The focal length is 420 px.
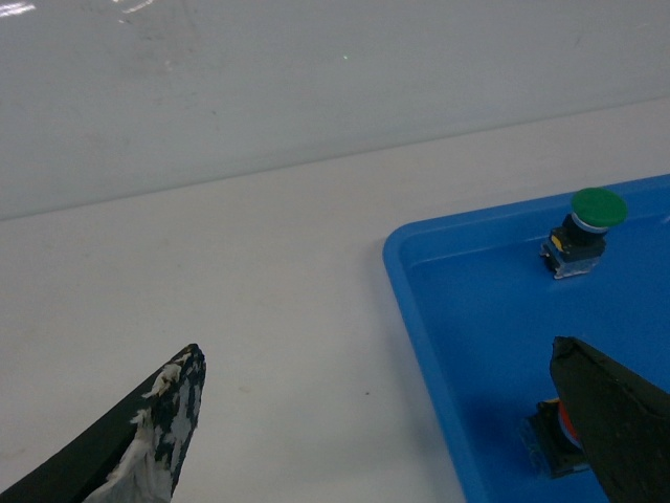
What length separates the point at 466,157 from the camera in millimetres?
475

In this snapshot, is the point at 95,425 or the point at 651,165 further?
the point at 651,165

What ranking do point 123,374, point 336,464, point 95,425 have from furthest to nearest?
1. point 123,374
2. point 336,464
3. point 95,425

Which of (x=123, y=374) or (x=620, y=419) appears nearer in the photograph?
(x=620, y=419)

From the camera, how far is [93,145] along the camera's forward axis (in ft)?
1.448

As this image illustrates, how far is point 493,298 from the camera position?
355 mm

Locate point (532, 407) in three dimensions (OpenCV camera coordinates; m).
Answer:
(0.134, 0.102, 0.300)

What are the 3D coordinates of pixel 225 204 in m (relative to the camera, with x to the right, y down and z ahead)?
(-0.125, -0.062, 0.445)

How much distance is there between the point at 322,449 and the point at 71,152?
1.293ft

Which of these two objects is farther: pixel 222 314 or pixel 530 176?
pixel 530 176

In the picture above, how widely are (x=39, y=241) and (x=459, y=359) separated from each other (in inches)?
16.51

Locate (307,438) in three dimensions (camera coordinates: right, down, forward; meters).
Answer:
(-0.026, 0.123, 0.299)

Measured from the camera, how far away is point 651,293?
0.351m

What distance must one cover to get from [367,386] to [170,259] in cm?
22.4

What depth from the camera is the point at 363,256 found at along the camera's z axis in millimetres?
393

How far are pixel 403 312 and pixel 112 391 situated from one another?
0.762ft

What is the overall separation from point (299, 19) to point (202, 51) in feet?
0.330

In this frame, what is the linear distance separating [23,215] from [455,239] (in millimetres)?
461

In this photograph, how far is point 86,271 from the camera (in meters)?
0.398

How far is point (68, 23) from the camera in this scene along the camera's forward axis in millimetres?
376

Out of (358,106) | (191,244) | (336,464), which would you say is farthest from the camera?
(358,106)

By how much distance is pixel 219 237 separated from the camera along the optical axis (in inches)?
16.44

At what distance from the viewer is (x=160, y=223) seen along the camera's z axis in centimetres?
43.3
